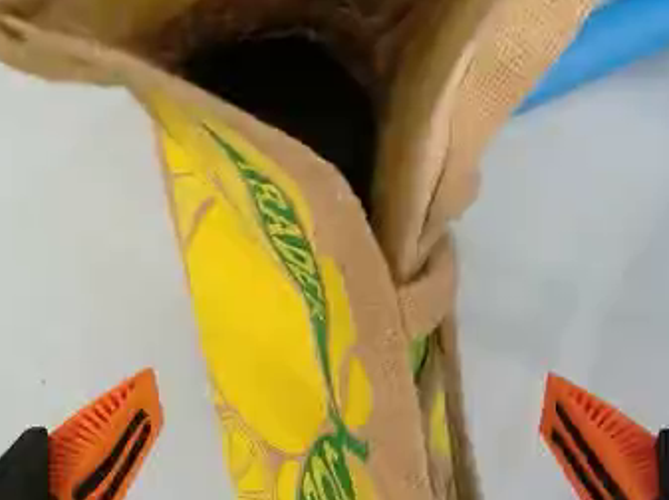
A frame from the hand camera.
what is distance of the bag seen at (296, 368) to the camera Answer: 26.6 cm
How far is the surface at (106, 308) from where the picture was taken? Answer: 41.2 cm
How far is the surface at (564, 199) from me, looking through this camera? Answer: 46.7 cm
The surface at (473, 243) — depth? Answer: 45.7 cm
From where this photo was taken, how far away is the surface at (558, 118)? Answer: 46.2 cm
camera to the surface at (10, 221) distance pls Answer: 40.0 cm
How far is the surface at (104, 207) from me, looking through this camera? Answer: 40.8 cm
